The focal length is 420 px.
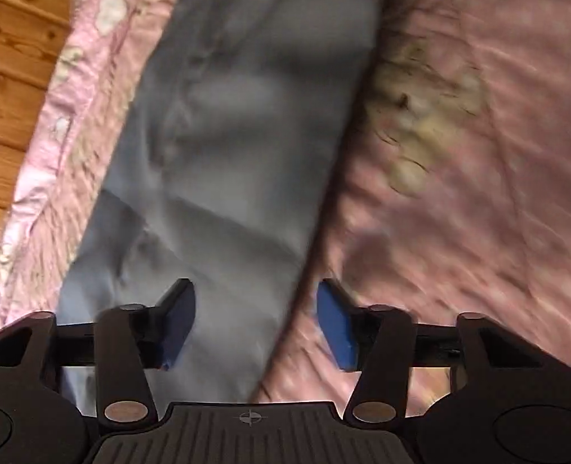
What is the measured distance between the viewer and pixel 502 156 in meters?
0.140

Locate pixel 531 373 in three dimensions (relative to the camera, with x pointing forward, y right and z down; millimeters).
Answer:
(67, 48, 27)

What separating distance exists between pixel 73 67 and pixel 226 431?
513 millimetres

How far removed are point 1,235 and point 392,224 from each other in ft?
1.997

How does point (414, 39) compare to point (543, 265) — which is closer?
point (543, 265)

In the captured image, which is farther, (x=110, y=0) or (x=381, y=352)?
(x=110, y=0)

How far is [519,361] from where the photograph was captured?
2.97 inches

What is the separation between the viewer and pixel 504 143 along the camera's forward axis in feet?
0.457

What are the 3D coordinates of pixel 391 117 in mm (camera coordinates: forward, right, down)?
(176, 47, -50)

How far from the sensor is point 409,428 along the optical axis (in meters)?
0.060

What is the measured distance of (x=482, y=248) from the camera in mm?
141

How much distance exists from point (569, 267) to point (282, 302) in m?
0.126

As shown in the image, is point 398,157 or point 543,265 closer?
point 543,265

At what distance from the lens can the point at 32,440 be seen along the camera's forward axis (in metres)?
0.048

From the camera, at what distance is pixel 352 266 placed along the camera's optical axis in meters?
0.180

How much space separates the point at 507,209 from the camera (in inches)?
5.37

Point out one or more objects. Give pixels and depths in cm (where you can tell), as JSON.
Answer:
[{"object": "trouser leg", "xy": [258, 94]}, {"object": "sheet", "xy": [528, 122], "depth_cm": 13.4}]

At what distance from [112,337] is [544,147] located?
14.8 centimetres
